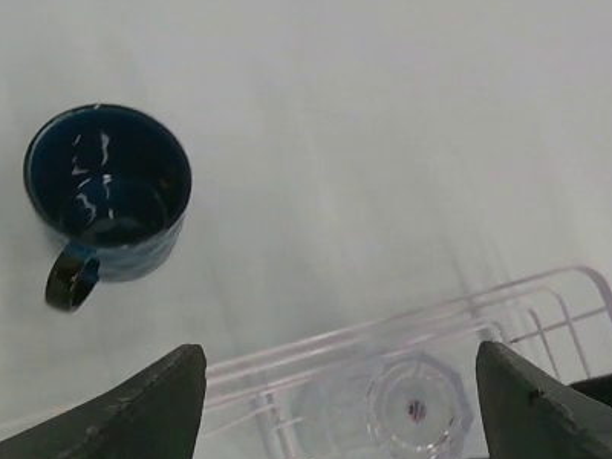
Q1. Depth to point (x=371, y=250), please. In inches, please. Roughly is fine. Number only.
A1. 18

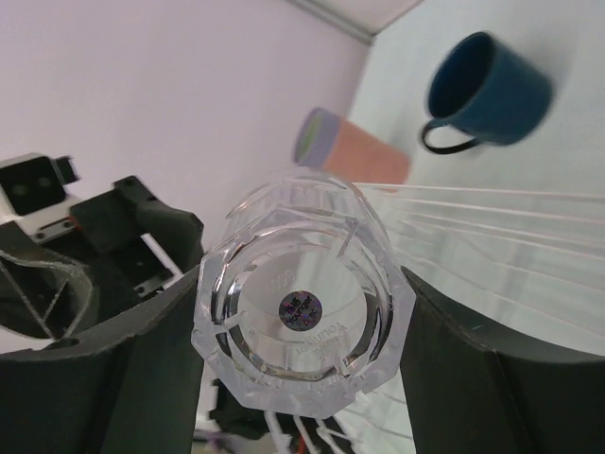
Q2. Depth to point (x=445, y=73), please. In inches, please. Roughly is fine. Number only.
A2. 16

